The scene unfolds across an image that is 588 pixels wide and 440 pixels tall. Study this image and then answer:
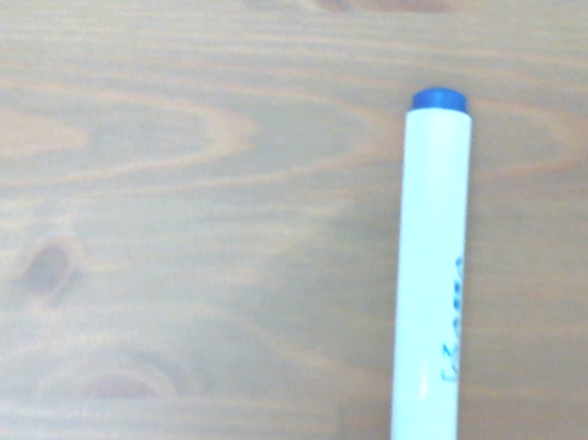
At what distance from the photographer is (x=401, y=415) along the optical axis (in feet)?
0.66

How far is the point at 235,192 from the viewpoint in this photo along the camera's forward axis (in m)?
0.21

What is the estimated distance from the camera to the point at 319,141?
8.57 inches

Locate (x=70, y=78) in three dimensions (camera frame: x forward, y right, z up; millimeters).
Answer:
(218, -53, 33)

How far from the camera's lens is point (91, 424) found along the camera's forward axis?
0.21 m

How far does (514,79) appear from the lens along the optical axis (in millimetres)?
221

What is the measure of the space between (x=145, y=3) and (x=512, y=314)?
0.377ft

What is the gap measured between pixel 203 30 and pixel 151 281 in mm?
62

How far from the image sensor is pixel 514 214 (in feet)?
0.71

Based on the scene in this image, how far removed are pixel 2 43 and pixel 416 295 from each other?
0.372 ft

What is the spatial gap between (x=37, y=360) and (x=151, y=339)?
0.03 meters

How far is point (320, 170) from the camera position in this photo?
217 millimetres

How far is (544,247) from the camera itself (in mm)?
216

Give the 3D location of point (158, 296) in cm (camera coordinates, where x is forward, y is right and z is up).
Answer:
(21.2, -3.2, -1.8)

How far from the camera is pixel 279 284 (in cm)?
21.3

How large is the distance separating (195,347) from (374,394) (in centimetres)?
4.3

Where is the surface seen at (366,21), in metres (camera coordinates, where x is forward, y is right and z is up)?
(0.222, 0.018, 0.048)
